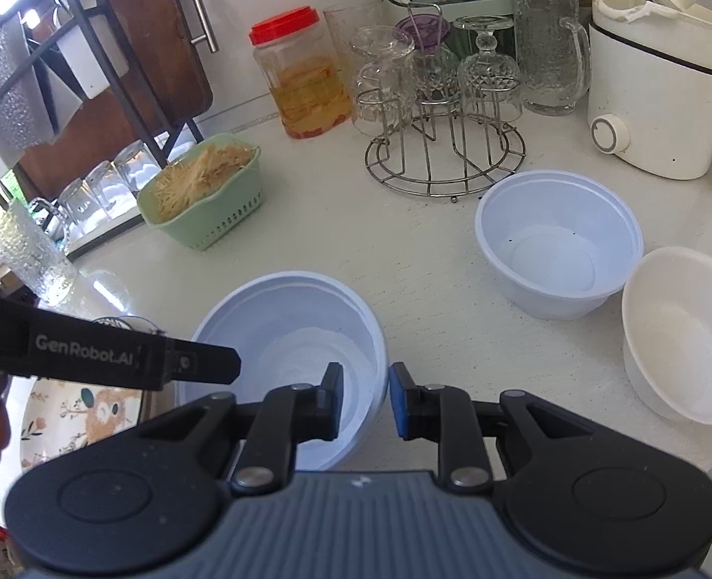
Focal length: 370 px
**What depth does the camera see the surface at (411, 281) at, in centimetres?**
26.8 cm.

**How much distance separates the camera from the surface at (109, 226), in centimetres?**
43.9 cm.

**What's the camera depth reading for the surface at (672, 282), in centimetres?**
17.4 cm.

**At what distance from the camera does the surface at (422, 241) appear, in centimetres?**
28.8 cm.

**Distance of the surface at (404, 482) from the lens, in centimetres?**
5.5 cm.

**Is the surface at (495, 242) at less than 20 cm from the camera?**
No.

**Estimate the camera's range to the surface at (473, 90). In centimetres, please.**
31.7 cm.

